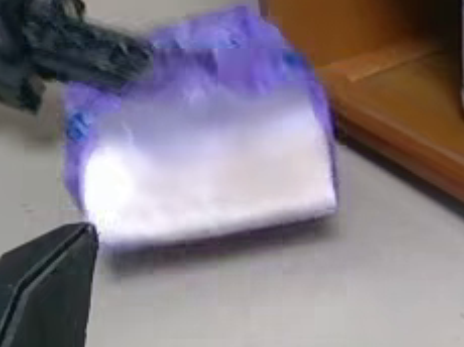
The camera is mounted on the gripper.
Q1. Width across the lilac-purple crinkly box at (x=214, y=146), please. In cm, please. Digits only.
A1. 9.1

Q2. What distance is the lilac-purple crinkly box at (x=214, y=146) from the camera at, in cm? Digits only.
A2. 26.6

